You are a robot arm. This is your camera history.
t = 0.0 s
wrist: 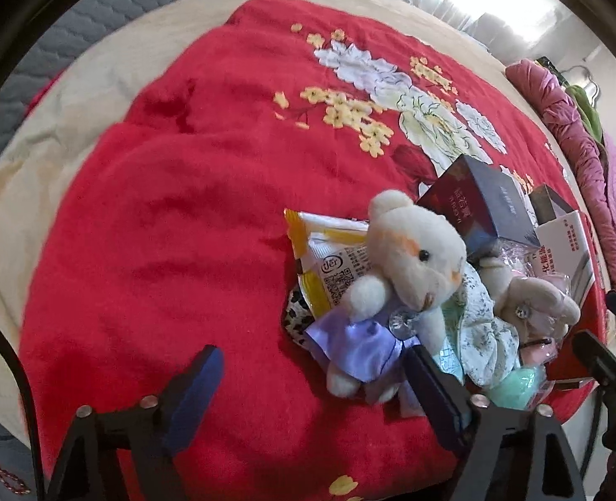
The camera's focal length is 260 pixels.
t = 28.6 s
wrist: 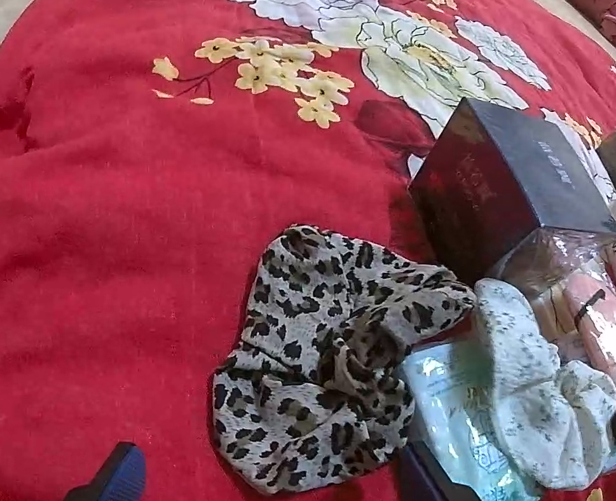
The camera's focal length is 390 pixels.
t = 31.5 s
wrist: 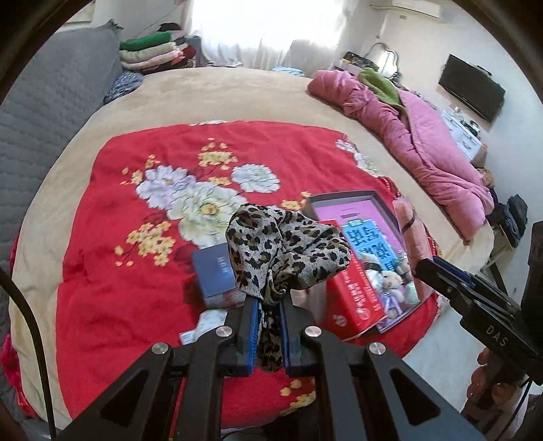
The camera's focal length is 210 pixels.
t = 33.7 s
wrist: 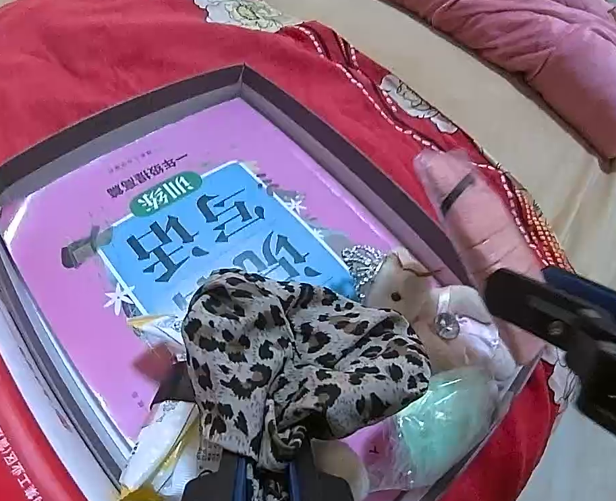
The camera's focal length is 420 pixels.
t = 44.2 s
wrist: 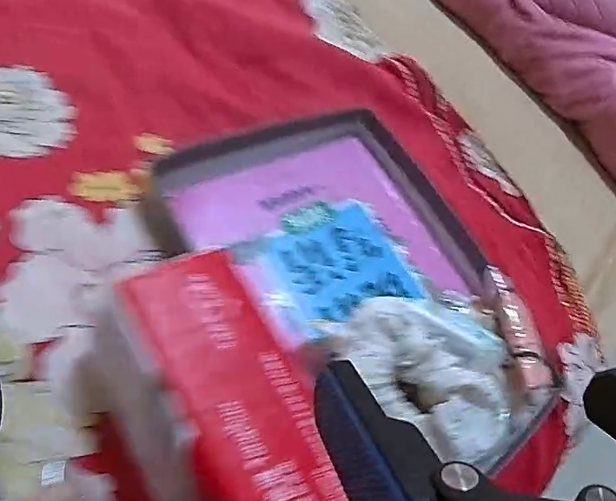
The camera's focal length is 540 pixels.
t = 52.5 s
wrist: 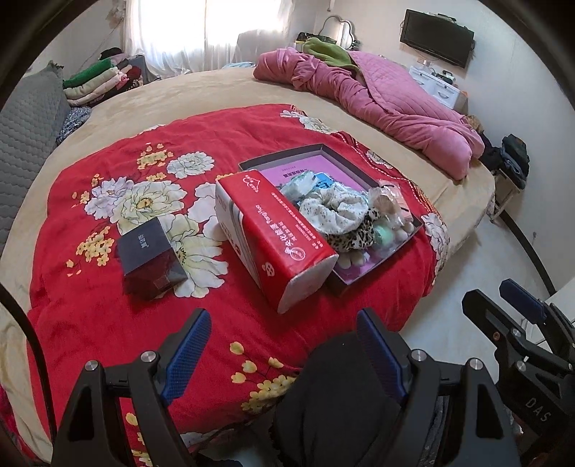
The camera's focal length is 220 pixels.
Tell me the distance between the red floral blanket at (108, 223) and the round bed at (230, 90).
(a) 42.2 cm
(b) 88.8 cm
(b) 88.8 cm
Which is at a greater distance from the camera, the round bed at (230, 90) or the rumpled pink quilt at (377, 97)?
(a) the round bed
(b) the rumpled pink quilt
(a) the round bed
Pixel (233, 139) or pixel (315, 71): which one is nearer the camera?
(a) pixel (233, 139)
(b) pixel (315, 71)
(a) pixel (233, 139)
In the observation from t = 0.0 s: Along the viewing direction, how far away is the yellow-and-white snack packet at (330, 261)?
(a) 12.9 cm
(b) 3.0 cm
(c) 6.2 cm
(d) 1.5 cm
(a) 12.9 cm
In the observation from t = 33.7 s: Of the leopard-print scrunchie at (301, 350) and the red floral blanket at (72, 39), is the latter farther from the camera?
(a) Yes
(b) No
(a) Yes
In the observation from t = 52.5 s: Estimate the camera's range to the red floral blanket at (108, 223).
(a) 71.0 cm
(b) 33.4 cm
(b) 33.4 cm
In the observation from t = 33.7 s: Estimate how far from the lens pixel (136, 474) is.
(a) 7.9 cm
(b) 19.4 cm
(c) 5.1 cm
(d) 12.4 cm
(d) 12.4 cm
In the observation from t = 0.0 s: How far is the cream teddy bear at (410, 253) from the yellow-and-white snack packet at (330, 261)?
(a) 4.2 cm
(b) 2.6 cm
(a) 4.2 cm
